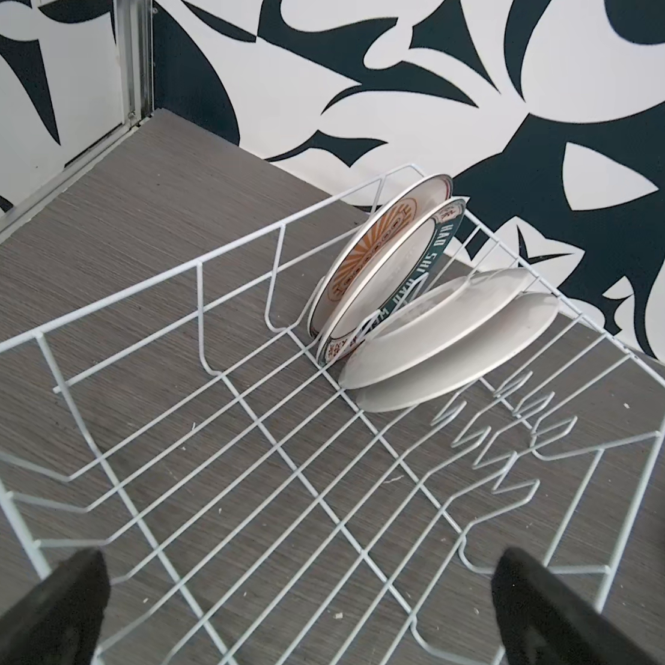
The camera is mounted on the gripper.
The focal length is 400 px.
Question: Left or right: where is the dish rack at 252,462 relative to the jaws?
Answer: left

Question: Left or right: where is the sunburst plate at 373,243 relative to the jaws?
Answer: right

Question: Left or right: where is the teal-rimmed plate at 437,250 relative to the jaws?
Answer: right

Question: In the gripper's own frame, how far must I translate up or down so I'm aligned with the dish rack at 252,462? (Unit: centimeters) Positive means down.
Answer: 14.8

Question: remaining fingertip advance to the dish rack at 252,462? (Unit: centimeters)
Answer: 20.2

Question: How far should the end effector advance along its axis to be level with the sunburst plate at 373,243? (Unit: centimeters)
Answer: 25.5

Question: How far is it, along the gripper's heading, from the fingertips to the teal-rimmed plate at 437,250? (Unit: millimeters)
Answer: 342

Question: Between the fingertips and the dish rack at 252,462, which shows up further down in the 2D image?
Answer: the fingertips

